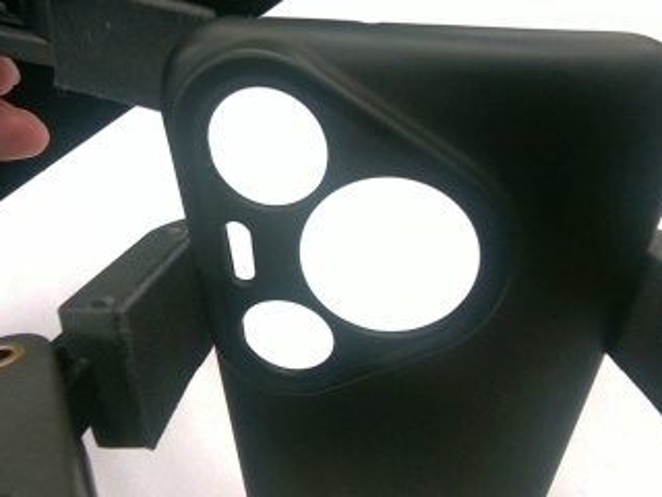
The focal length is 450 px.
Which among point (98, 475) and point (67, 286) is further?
point (67, 286)

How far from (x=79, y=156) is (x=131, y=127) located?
5.1cm

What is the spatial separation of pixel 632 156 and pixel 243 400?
0.082 metres

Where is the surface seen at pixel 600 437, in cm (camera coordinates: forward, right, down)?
(16.2, 10.2, 7.2)

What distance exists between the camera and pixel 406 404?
86mm

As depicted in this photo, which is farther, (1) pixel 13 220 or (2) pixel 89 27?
(1) pixel 13 220

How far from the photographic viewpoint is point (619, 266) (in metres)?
0.067

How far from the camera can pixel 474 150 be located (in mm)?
60

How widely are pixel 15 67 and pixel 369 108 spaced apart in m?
0.121

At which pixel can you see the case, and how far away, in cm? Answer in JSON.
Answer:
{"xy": [549, 156], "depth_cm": 6.0}

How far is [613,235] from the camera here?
0.210 feet

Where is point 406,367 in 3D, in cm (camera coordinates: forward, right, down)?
(8.1, 1.4, 2.2)

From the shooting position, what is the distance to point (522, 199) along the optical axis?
0.063m

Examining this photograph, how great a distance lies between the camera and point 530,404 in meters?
0.083

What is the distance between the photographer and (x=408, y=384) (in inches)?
3.26

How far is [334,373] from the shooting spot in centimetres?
8.5

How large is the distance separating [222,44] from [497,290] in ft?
0.180

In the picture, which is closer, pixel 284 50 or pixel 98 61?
pixel 284 50
